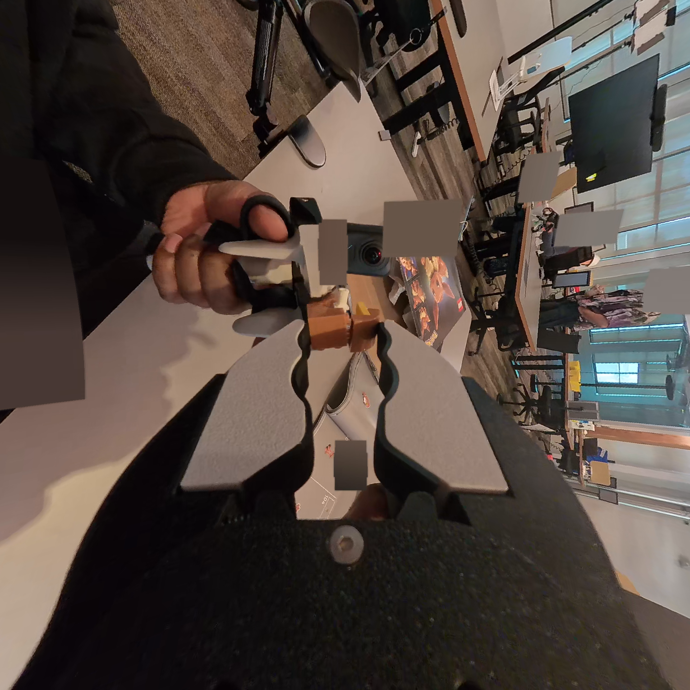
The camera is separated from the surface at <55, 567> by 237 millimeters.
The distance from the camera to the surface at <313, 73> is 1672 millimeters.
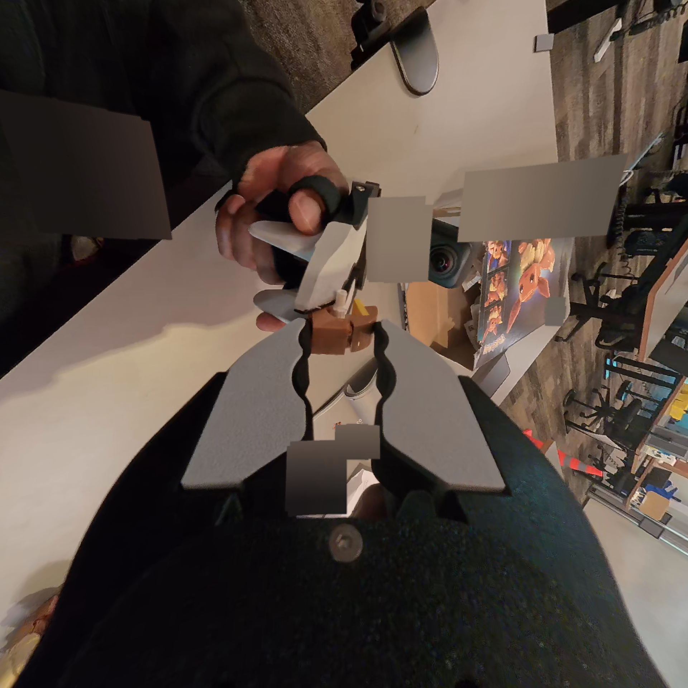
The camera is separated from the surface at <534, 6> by 409 millimeters.
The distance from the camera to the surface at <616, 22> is 1740 millimeters.
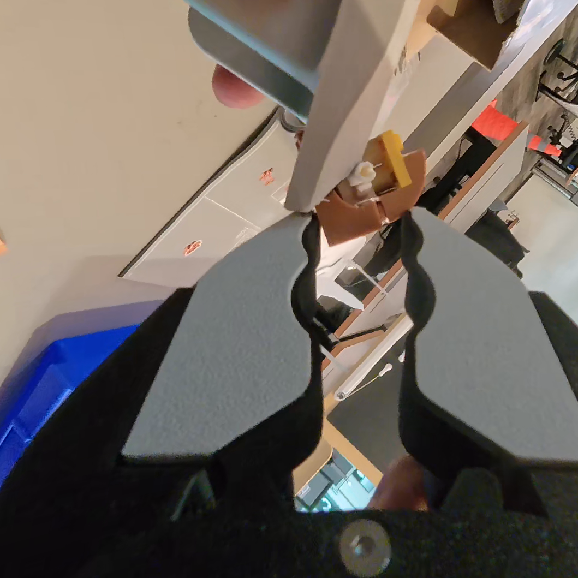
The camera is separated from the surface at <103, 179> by 302 millimeters.
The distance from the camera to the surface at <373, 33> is 87 millimeters.
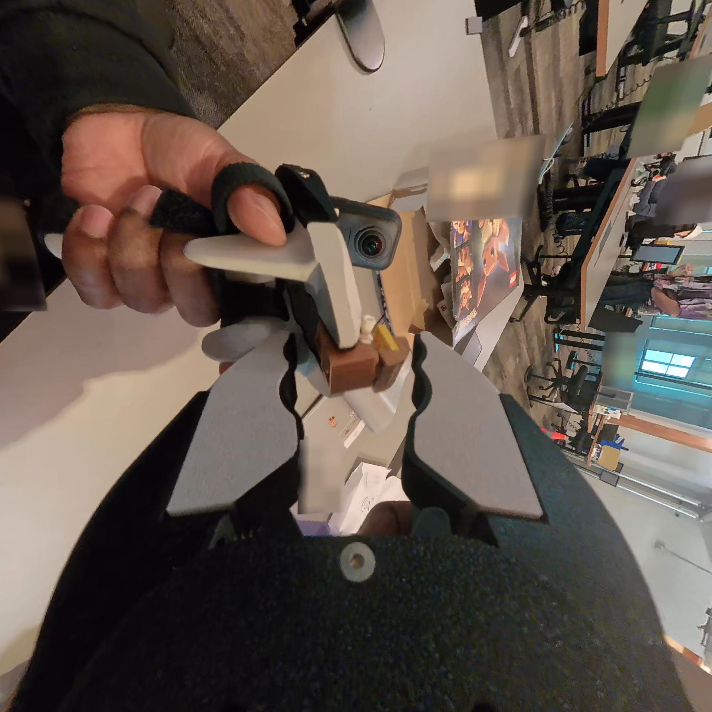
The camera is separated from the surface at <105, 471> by 280 millimeters.
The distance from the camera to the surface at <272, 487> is 67 millimeters.
